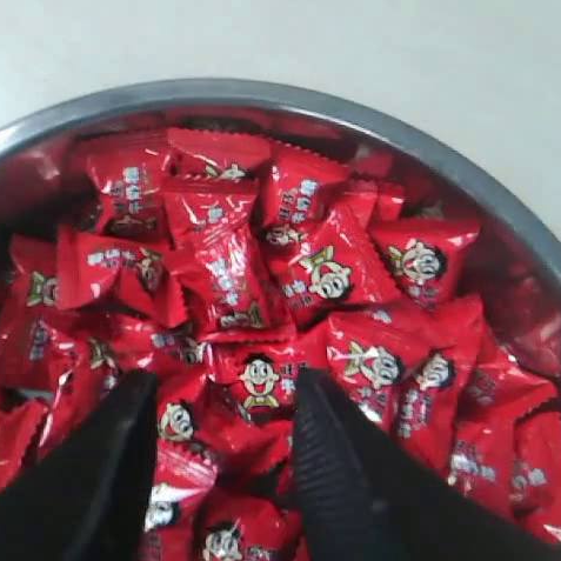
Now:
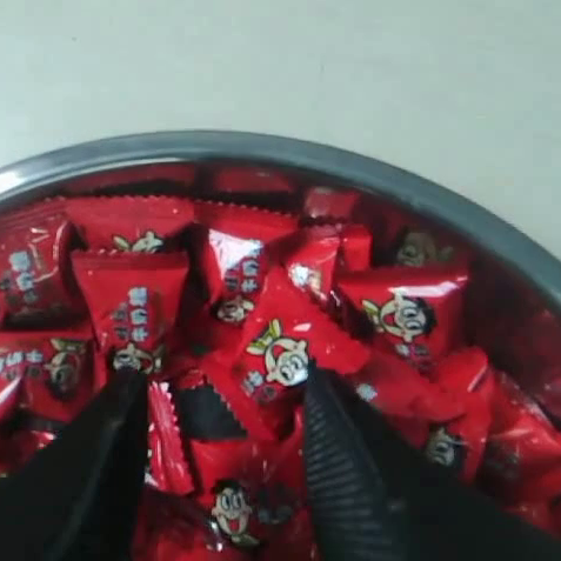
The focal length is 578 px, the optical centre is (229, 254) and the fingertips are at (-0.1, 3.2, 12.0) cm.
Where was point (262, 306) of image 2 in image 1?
[321, 233]
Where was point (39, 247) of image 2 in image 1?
[149, 166]
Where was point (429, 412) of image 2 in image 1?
[430, 341]
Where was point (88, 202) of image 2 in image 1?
[189, 132]
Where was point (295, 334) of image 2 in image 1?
[343, 261]
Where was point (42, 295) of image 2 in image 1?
[144, 207]
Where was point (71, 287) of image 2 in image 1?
[162, 204]
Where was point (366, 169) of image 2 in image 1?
[410, 138]
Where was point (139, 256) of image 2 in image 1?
[219, 183]
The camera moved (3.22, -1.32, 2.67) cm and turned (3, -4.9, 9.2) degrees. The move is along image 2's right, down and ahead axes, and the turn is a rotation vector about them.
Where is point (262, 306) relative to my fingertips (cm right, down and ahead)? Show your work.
In image 1: (321, 233)
Lens distortion: small
Without the rotation = (321, 233) rotated by (-3, 4.9, -9.2) degrees = (370, 244)
Shift in x = 370 - 262 = 108 px
Pixels from centre = 370 - 229 = 141 px
Depth = (focal length * move right - pixels from centre * move ahead) / shift = (578 * 3.22 - 141 * 2.67) / 108 = (1861.16 - 376.47) / 108 = 1484.69 / 108 = 13.7 cm
Right of the camera = (x - centre x) * depth / focal length = (262 - 229) * 13.7 / 578 = 0.8 cm
Down from the camera = (y - centre y) * depth / focal length = (306 - 254) * 13.7 / 578 = 1.2 cm
Offset = (right, down, depth) - fingertips = (0.8, 1.2, 13.7) - (-0.1, 3.2, 12.0) = (0.9, -2.0, 1.7) cm
Between the fingers? no
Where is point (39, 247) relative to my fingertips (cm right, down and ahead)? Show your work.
In image 1: (149, 166)
Lens distortion: small
Without the rotation = (149, 166) rotated by (-3, 4.9, -9.2) degrees = (189, 207)
Shift in x = 189 - 39 = 150 px
Pixels from centre = 189 - 229 = -40 px
Depth = (focal length * move right - pixels from centre * move ahead) / shift = (578 * 3.22 - (-40) * 2.67) / 150 = (1861.16 - (-106.8)) / 150 = 1967.96 / 150 = 13.1 cm
Right of the camera = (x - centre x) * depth / focal length = (39 - 229) * 13.1 / 578 = -4.3 cm
Down from the camera = (y - centre y) * depth / focal length = (247 - 254) * 13.1 / 578 = -0.2 cm
Offset = (right, down, depth) - fingertips = (-4.3, -0.2, 13.1) - (-0.1, 3.2, 12.0) = (-4.2, -3.4, 1.1) cm
Between the fingers? no
